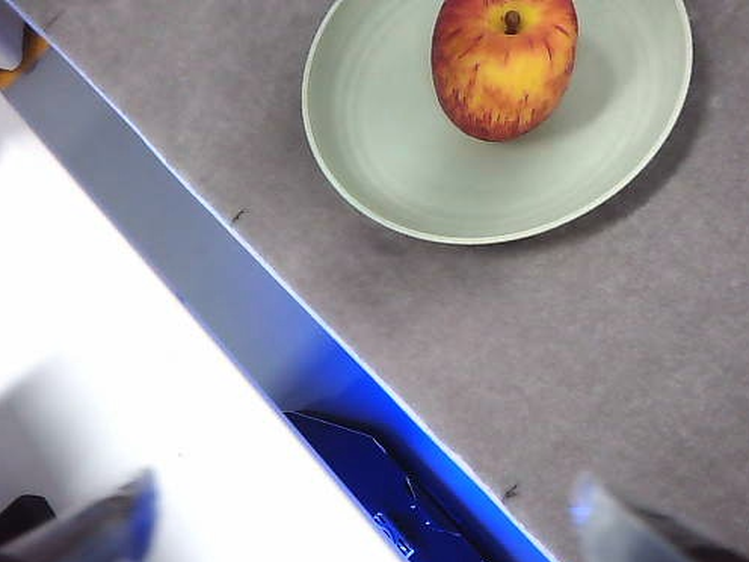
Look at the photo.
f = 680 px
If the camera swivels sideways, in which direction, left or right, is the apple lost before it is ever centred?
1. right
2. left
2
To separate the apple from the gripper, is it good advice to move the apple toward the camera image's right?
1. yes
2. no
1
